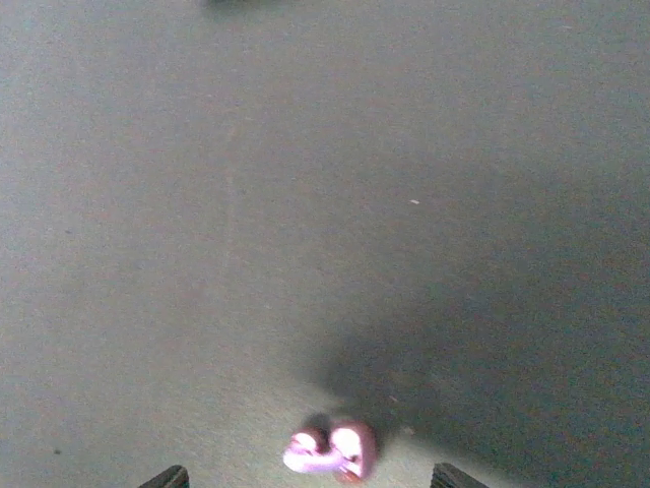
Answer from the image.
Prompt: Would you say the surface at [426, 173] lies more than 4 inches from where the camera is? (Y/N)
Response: Y

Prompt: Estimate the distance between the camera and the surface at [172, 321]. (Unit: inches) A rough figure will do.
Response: about 7 inches

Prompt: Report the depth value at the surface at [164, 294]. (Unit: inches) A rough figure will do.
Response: about 7 inches

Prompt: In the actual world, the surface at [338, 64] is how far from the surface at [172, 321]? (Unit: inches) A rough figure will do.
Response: about 5 inches

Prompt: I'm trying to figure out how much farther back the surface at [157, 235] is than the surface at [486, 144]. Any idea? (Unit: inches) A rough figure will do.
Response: about 2 inches

